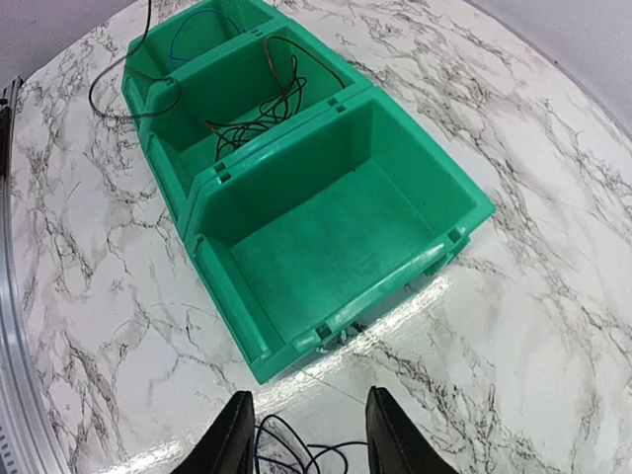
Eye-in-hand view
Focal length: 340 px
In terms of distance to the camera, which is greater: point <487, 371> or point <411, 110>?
Point <411, 110> lies farther out.
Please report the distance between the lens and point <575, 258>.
Point <575, 258> sits about 23.5 cm away.
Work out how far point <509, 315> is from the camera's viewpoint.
It's about 22.9 cm away.
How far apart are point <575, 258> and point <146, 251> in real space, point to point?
Roughly 38.6 cm in a straight line.
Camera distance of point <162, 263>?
Maybe 28.2 cm.
